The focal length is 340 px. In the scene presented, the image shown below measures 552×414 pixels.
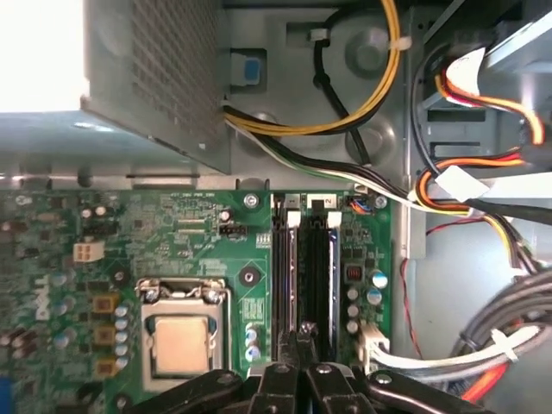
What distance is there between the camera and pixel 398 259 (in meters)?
0.202

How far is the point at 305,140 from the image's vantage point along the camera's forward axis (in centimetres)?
19.9

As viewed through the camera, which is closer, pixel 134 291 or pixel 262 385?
pixel 262 385

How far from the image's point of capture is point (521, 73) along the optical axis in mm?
139

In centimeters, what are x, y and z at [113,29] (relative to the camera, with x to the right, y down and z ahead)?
(-2.9, -3.3, 6.2)

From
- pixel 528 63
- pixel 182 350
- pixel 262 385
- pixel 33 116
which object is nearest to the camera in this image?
pixel 33 116

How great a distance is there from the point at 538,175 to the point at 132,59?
0.111 m

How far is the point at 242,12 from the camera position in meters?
0.201

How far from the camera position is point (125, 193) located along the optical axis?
195 millimetres

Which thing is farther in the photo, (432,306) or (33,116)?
(432,306)

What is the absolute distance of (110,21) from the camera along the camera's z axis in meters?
0.061

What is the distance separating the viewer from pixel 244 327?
0.196 m

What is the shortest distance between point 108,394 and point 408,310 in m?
0.184

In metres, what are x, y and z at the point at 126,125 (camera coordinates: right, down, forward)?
(-0.030, -0.017, 0.068)

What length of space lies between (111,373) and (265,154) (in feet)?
0.503

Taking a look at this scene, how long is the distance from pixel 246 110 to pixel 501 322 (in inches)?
6.53

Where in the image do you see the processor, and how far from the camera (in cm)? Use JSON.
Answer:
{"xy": [182, 341], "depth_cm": 19.1}

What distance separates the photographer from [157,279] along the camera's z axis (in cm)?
19.4
